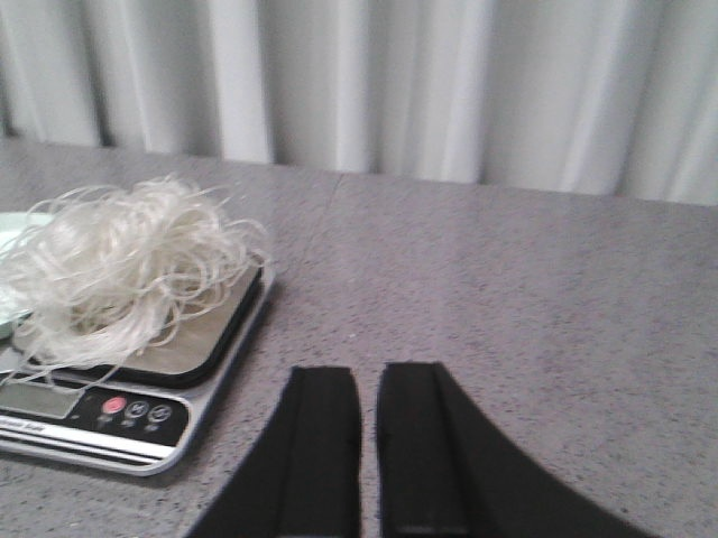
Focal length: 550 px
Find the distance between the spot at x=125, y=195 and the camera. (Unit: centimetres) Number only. 37.9
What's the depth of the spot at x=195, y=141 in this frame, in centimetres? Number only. 73.4
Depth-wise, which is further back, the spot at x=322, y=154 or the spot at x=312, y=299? spot at x=322, y=154
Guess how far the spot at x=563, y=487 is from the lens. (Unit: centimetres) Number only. 7.0
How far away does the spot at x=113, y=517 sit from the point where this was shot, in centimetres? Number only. 30.0
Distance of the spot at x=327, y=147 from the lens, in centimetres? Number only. 70.3
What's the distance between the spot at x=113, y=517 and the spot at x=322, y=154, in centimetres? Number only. 49.8
